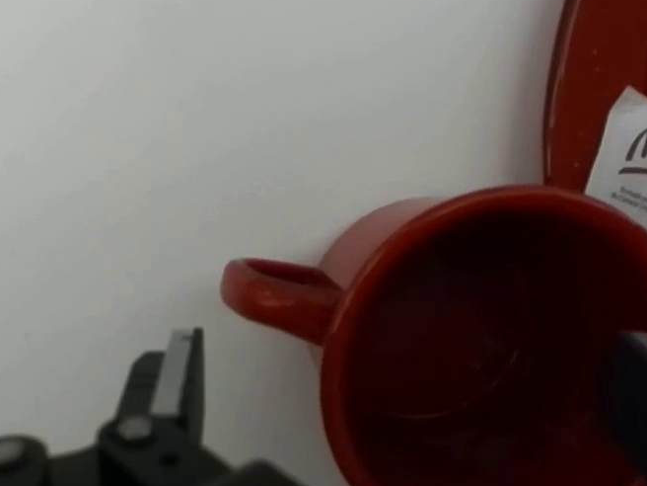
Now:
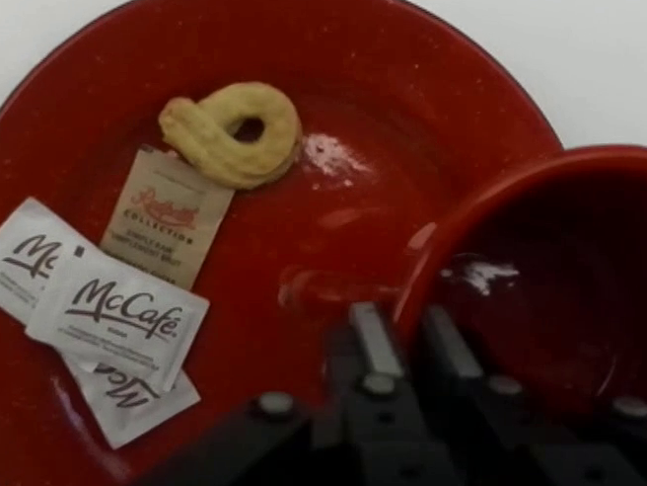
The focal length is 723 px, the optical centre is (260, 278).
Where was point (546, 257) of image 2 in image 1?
out of view
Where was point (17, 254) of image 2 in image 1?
[631, 160]
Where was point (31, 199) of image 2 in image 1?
[627, 89]
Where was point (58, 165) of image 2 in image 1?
[641, 37]
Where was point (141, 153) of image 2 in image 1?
out of view
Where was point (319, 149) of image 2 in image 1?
out of view
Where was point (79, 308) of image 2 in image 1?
out of view
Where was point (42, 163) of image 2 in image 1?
[627, 40]
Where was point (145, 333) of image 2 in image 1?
out of view
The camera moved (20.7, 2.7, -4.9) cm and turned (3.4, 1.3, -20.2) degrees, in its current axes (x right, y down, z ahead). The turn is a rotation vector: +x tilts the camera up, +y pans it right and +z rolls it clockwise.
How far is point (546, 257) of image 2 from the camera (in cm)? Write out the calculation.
Same point in image 1: out of view, so can't triangulate
Estimated depth: about 21.2 cm
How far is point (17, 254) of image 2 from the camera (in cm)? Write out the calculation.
Same point in image 1: (631, 160)
Lens distortion: small
Corrected for the turn = (631, 160) rotated by (-3.4, -1.3, 20.2) degrees = (620, 334)
Disparity in x = 620 - 17 = 603 px
Pixels from centre = 620 - 260 = 360 px
Depth = (focal length * move right - pixels from centre * move ahead) / disparity = (723 * 20.7 - 360 * (-4.9)) / 603 = (14966.1 - (-1764)) / 603 = 16730.1 / 603 = 27.7 cm
